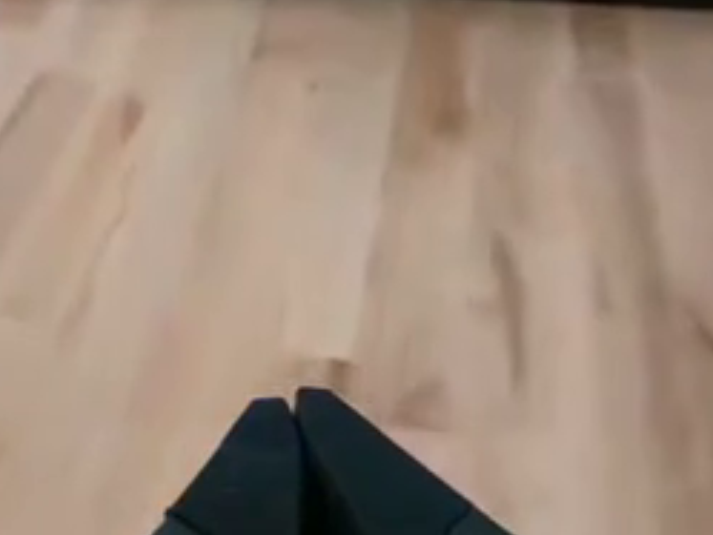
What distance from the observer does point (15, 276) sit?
0.44m

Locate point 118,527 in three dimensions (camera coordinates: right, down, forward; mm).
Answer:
(-91, 100, 343)

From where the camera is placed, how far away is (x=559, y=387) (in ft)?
1.33

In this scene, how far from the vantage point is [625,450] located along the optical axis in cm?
38.5

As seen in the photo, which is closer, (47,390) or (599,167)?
(47,390)

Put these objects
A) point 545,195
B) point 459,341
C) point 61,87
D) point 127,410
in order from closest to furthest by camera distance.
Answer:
point 127,410 < point 459,341 < point 545,195 < point 61,87

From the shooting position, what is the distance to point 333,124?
20.97 inches

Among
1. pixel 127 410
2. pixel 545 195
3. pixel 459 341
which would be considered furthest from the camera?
pixel 545 195

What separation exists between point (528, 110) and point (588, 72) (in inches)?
2.16

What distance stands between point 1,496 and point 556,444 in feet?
0.73

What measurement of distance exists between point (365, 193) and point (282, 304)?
0.09 metres

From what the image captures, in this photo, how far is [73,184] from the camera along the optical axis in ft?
1.60

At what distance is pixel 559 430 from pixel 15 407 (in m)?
0.23

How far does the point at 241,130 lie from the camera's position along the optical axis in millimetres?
526

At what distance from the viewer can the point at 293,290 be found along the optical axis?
1.436 ft

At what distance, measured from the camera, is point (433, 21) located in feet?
2.02

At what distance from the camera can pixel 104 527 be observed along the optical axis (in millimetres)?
343

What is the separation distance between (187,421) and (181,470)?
24mm

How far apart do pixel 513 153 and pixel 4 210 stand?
0.27 m

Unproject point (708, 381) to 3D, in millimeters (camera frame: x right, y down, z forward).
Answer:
(144, 48, 413)

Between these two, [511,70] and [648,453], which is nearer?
[648,453]

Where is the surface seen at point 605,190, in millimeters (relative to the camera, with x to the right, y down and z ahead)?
(124, -39, 501)

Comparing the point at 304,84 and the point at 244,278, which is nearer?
the point at 244,278
